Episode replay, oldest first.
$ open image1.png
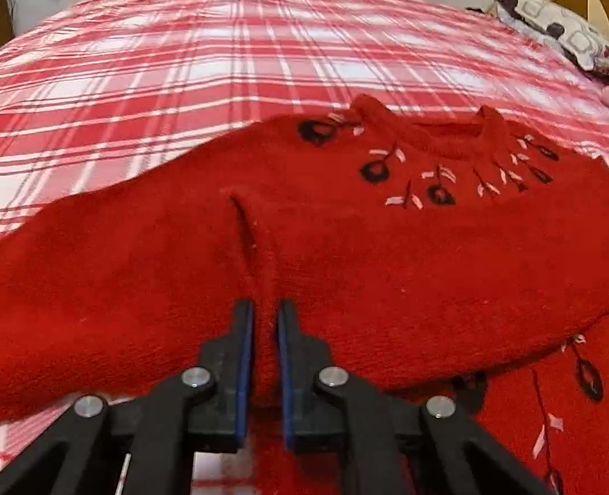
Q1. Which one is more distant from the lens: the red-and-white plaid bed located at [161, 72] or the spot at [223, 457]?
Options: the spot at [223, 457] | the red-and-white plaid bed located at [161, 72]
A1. the red-and-white plaid bed located at [161, 72]

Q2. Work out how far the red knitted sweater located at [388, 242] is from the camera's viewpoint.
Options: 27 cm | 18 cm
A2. 18 cm

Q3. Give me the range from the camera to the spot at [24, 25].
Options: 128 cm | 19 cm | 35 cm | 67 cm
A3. 128 cm

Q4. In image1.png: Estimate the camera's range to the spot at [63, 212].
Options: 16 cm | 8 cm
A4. 16 cm

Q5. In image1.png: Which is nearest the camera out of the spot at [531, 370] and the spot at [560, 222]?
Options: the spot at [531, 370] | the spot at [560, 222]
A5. the spot at [531, 370]

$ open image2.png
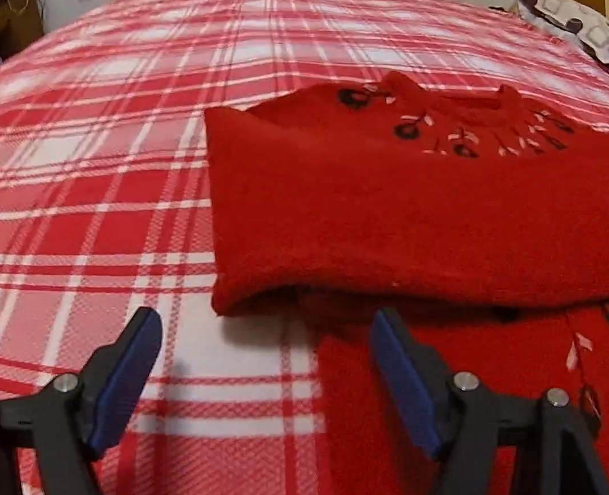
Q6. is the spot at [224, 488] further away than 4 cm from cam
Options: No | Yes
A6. Yes

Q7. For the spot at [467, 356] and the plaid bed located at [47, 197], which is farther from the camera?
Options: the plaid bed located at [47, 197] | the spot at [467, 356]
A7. the plaid bed located at [47, 197]

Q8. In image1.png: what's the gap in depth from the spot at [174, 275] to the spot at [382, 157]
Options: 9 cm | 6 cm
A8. 9 cm

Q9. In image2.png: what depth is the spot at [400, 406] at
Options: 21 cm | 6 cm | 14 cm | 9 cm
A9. 9 cm

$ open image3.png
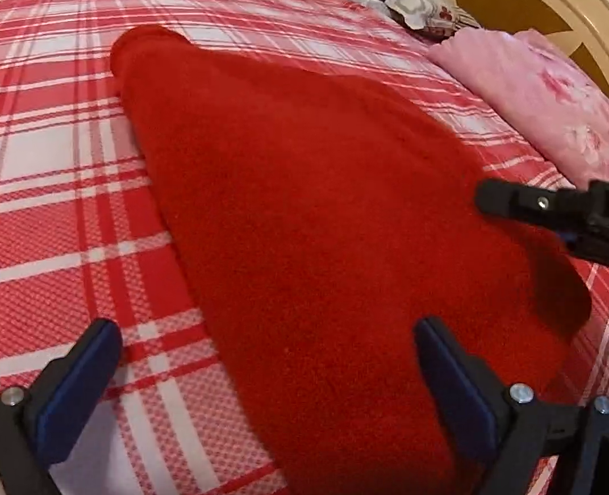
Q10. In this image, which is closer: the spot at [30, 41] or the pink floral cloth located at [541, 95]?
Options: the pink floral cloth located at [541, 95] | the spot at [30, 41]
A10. the spot at [30, 41]

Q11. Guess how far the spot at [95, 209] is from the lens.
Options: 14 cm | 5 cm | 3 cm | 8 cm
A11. 14 cm

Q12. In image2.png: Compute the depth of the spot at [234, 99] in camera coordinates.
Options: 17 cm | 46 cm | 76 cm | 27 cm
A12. 27 cm

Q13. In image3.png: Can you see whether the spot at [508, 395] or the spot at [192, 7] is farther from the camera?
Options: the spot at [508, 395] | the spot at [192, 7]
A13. the spot at [192, 7]

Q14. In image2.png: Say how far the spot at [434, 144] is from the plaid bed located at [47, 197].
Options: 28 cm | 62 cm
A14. 28 cm

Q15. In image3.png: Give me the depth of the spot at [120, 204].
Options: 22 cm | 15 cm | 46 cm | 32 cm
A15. 15 cm

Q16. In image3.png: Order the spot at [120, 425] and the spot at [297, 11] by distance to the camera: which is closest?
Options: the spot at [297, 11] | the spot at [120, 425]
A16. the spot at [120, 425]

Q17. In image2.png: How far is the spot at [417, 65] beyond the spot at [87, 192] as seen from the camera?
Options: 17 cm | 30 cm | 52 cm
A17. 17 cm

